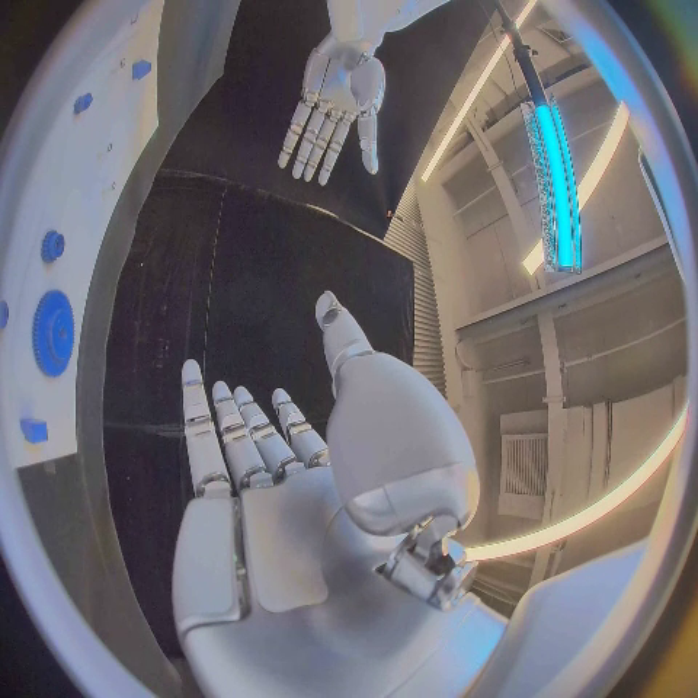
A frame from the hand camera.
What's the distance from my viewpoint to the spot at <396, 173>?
About 100.1 cm
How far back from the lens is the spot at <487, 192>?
About 183.6 cm
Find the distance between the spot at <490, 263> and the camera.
About 201.2 cm
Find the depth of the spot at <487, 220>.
About 196.7 cm
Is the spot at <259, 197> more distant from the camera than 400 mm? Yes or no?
Yes
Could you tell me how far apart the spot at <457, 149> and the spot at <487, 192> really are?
About 69.4 cm
